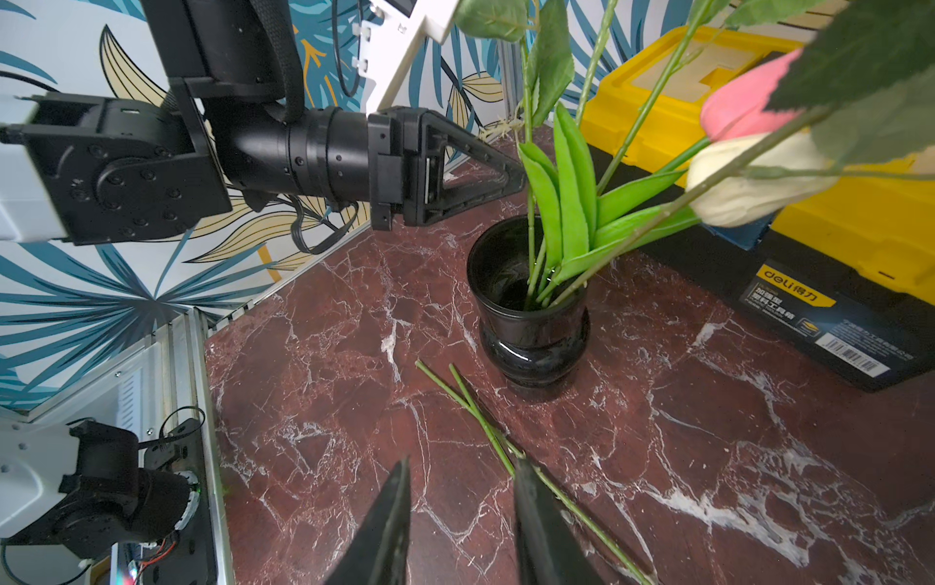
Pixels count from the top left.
Prompt: For a grab at the centre of this view, which way should the robot correct to get the yellow toolbox located at 845,246, right or left?
Response: right

Prompt: If the gripper needs to retreat from the black vase, does it go left or right from the camera's viewpoint?
Response: left

